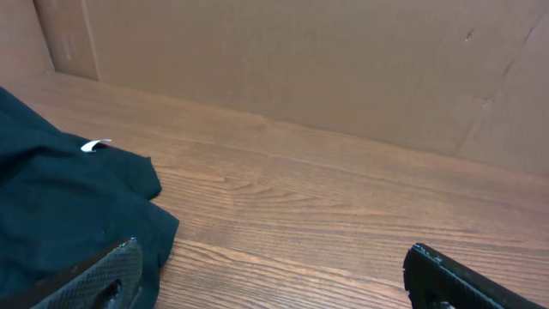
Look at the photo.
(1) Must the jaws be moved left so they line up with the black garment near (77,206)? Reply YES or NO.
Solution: YES
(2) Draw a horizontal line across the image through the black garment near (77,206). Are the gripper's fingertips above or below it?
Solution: below
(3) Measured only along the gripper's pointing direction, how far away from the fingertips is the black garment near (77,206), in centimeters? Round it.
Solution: 13cm
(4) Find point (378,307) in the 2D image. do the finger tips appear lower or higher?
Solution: higher
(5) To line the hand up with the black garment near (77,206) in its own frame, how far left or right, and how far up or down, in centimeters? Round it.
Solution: left by 17cm; down by 7cm
